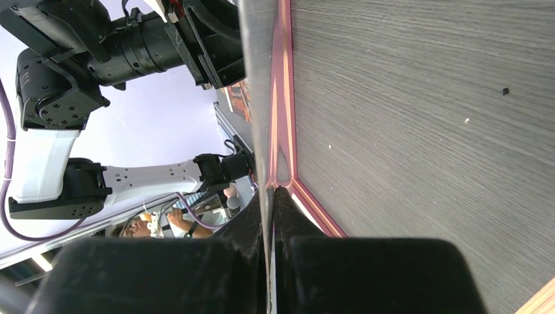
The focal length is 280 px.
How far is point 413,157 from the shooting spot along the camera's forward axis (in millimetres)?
217

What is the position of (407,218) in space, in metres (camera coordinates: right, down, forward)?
(0.113, 0.053, 0.248)

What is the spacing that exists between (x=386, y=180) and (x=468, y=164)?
0.084 m

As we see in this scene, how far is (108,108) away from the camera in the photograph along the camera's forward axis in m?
0.809

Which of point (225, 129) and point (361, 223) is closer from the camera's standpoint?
point (361, 223)

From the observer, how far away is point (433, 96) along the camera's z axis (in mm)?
184

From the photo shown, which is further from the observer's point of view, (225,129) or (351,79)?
(225,129)

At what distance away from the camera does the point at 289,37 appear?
325mm

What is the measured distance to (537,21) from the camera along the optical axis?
124 mm

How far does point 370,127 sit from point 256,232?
19.6cm

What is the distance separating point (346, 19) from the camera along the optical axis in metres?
0.232

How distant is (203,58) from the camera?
289 mm

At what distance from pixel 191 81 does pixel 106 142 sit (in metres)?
0.319

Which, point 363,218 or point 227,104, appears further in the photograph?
point 227,104

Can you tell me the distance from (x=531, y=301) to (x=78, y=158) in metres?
0.598

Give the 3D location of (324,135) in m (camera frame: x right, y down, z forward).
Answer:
(0.053, -0.027, 0.333)

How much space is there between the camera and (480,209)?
18.0 cm
